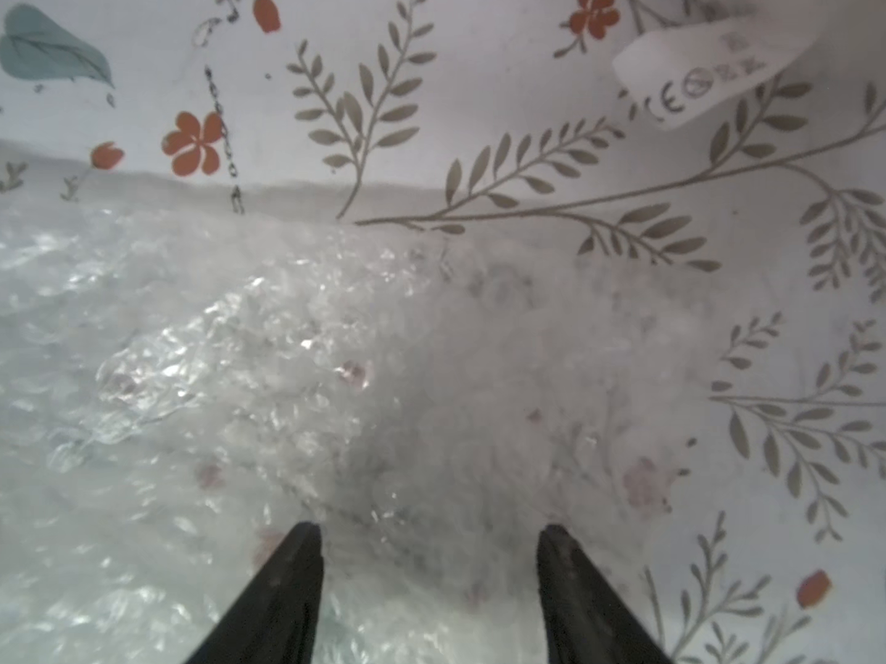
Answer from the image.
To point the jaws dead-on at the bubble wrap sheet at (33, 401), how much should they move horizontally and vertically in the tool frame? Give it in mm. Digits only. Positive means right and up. -105, 21
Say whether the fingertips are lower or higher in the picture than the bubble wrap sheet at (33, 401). lower
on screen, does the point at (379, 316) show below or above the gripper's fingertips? above
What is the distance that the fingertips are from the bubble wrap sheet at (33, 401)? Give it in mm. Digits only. 110
